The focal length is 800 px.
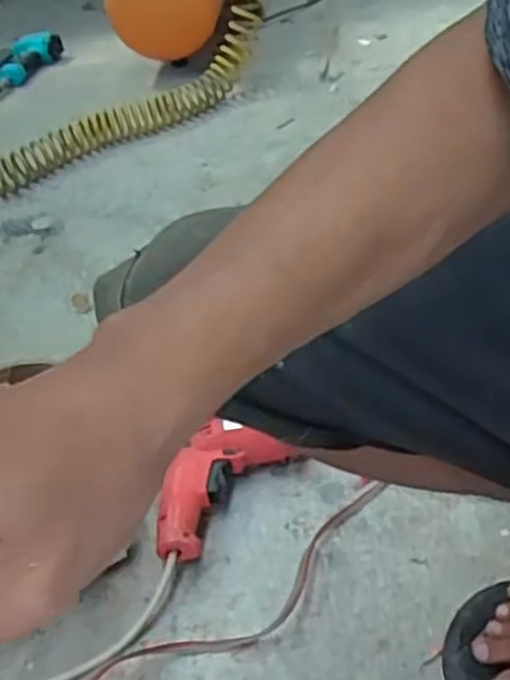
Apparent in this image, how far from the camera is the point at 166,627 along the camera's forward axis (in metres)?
0.71

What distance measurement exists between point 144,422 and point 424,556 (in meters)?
0.54

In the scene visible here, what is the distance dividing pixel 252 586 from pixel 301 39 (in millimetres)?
1301

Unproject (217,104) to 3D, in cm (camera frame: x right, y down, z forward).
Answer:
(-7.3, -45.7, 150.9)

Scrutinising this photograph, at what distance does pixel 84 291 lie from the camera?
1.10m

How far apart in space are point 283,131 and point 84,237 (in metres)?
0.43

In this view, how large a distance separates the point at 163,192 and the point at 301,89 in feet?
1.37

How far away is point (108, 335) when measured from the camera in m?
0.28

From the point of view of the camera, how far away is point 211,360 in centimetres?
27.2

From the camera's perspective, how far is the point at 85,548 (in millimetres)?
245

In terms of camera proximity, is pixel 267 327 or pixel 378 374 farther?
pixel 378 374

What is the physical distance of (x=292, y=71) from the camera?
1577 mm

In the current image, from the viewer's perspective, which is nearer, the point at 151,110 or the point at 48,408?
the point at 48,408

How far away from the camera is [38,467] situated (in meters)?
0.24

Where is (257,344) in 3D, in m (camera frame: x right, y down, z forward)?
(0.001, 0.001, 0.284)

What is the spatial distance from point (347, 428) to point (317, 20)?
5.228 ft

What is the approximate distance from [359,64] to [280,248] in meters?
1.41

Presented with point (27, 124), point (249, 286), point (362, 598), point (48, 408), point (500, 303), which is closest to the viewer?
point (48, 408)

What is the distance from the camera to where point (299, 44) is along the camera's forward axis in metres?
1.67

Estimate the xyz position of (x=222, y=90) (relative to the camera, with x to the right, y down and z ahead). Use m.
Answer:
(-0.064, -0.484, 1.506)

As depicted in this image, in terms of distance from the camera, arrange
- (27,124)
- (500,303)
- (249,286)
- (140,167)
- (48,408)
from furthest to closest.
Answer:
1. (27,124)
2. (140,167)
3. (500,303)
4. (249,286)
5. (48,408)

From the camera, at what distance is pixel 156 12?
169.0 centimetres

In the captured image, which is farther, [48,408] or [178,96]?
[178,96]
